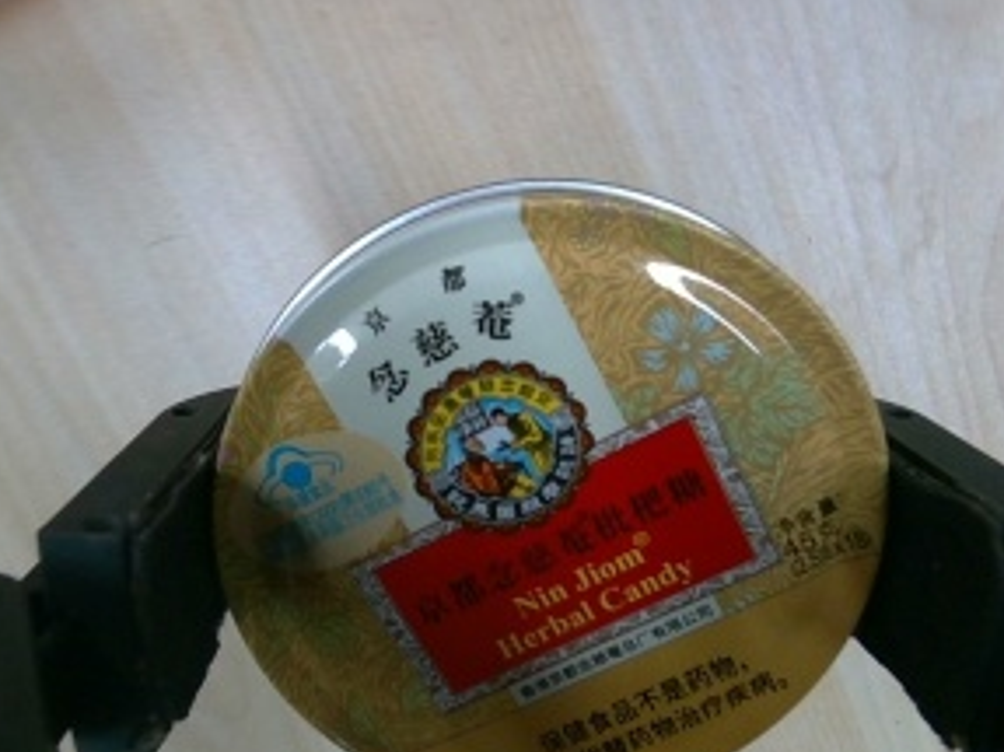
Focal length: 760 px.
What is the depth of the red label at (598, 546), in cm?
7.2
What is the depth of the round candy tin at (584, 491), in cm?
7.1
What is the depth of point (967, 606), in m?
0.065
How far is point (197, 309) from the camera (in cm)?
14.7
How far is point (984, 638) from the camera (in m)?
0.063
